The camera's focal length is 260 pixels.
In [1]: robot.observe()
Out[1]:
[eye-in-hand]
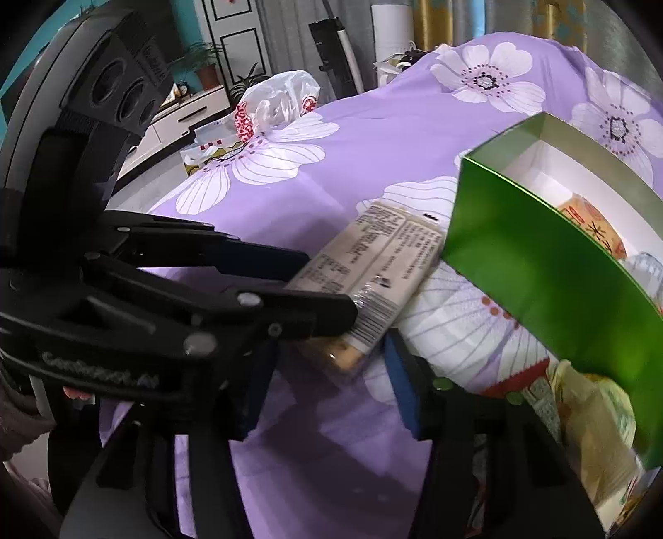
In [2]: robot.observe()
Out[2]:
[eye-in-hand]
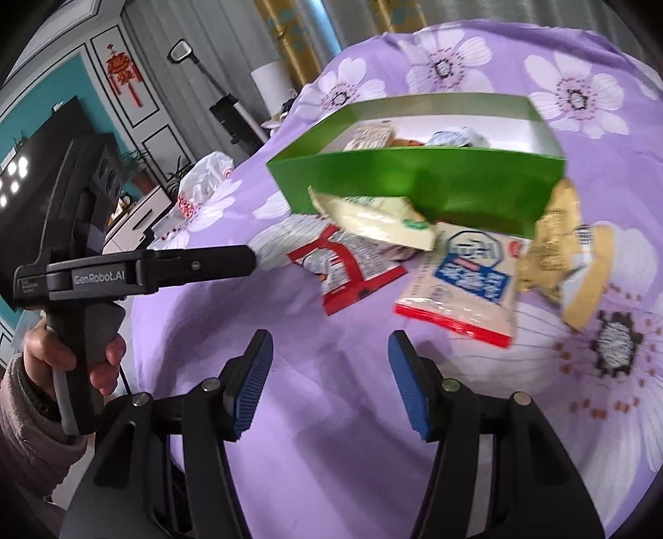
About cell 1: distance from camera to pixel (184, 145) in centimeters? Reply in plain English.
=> Somewhere near 148.6cm.
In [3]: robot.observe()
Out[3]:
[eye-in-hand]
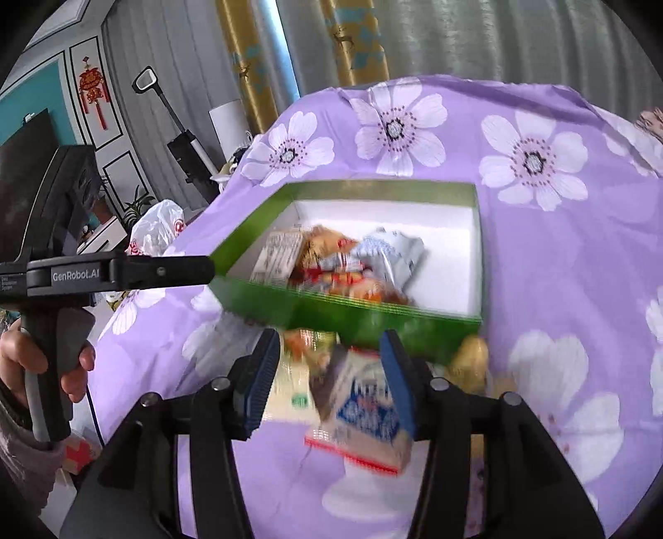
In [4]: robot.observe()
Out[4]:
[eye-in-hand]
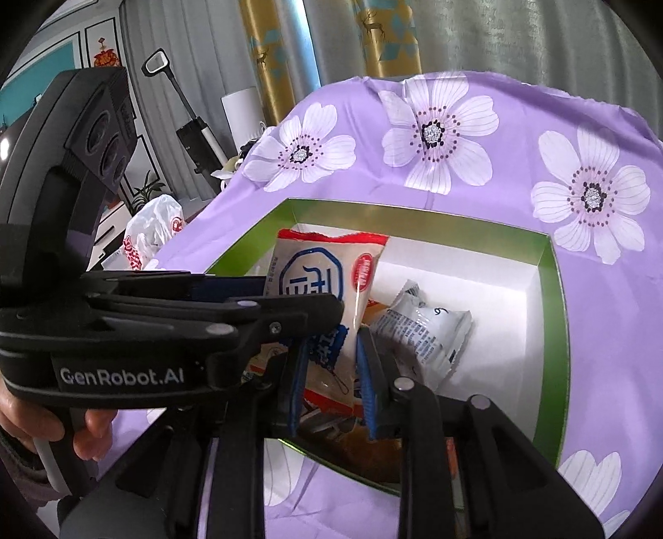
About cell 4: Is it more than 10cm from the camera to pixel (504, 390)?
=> Yes.
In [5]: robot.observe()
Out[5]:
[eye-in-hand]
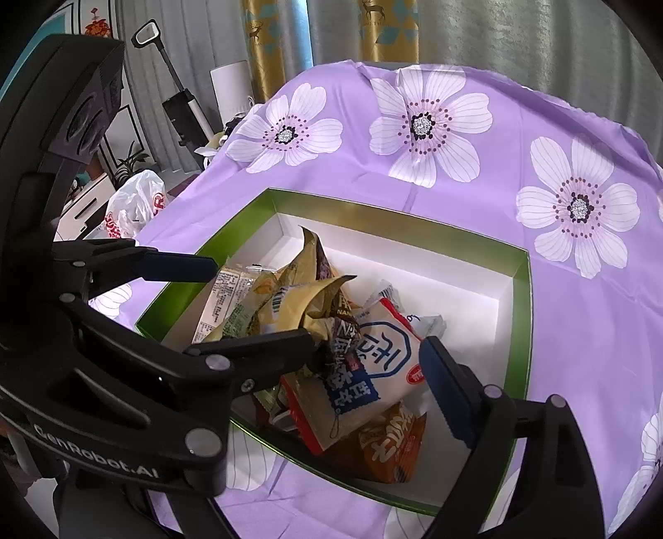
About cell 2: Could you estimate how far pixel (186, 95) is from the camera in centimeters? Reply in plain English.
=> Depth: 138.4cm.
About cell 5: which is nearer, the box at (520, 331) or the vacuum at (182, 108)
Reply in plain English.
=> The box is closest.
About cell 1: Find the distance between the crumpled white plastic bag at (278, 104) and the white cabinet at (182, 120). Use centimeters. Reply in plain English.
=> I get 138.1cm.
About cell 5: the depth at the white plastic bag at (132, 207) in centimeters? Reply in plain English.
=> I'd say 55.6cm.
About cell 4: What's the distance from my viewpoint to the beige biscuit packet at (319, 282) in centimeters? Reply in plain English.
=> Depth: 12.8cm.
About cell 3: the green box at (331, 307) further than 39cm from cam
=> No.
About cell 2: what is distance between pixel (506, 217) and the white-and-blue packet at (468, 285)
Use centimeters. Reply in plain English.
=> Best guess: 6.9cm.
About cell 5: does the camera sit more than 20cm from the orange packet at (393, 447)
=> No.
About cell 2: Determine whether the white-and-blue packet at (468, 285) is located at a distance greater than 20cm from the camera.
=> No.
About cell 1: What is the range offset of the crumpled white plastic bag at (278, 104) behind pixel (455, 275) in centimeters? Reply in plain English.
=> Just about 41.2cm.
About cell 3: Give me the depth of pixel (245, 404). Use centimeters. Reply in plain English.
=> Pixel (245, 404) sits about 6.8cm away.
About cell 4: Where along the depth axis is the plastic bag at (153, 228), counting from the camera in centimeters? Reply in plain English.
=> Estimated at 62.0cm.
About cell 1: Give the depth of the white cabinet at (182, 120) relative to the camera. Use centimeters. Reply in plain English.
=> The white cabinet at (182, 120) sits about 134.8cm away.
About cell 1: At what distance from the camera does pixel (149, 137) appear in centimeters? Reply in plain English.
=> About 124.9cm from the camera.
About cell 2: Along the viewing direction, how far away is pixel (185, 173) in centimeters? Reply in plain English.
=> That's 192.1cm.
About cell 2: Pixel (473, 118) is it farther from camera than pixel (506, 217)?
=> Yes.
